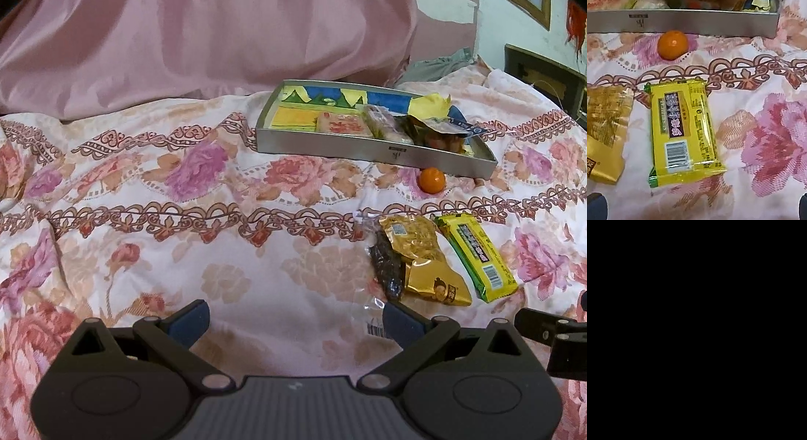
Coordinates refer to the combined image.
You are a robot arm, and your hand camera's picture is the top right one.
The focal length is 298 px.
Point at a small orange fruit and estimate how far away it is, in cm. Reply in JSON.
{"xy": [674, 45], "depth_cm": 30.8}
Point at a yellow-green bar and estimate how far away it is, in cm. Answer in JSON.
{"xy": [684, 134], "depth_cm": 23.4}
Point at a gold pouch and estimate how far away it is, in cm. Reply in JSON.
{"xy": [592, 138], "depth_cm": 21.5}
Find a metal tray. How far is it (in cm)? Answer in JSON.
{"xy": [652, 25], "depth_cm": 34.1}
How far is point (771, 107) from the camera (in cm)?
25.5
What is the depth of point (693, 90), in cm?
26.9
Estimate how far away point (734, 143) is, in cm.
23.4
